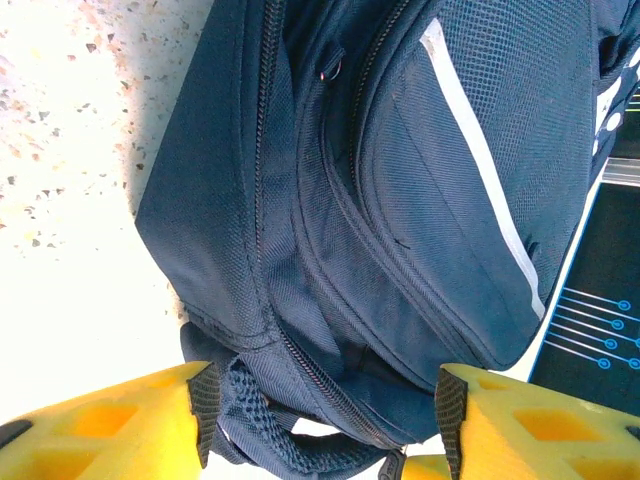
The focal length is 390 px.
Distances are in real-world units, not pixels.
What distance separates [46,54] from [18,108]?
1.7 cm

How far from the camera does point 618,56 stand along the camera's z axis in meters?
0.245

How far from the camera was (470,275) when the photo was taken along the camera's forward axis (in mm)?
187

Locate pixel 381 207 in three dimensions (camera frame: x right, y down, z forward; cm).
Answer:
(2.2, -1.1, 13.7)

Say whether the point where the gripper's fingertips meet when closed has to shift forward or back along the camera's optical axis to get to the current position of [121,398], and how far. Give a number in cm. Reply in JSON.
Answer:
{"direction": "back", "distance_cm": 2.2}

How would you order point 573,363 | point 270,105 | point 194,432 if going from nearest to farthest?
point 194,432
point 270,105
point 573,363

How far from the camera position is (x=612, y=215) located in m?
0.735

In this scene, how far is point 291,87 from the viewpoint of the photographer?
11.8 cm

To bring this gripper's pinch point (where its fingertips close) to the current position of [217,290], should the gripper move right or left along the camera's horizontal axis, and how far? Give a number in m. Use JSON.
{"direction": "left", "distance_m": 0.033}

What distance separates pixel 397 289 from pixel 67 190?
12.8 centimetres

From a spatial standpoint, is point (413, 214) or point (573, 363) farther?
point (573, 363)

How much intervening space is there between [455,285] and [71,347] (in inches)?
6.16

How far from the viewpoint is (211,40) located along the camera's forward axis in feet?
0.356

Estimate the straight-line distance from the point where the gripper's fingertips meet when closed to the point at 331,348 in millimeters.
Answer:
70

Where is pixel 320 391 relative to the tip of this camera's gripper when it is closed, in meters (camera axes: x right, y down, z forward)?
(-0.001, 0.020, 0.046)

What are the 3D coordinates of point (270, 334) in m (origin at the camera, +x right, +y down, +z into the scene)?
(-0.016, 0.030, 0.123)

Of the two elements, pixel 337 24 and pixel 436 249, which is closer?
pixel 337 24

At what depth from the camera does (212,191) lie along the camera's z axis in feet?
0.359

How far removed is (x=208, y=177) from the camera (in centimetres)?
11.0

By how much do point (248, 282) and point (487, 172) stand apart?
0.117 metres

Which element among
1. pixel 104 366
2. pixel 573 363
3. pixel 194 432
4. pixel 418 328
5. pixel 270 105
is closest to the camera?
pixel 194 432

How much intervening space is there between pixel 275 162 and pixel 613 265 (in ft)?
2.680

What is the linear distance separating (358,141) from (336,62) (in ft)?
0.084

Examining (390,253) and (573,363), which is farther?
(573,363)

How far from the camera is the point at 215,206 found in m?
0.110

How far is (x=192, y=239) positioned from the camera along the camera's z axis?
0.117m

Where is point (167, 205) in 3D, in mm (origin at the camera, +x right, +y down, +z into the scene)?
(-47, -11, 120)
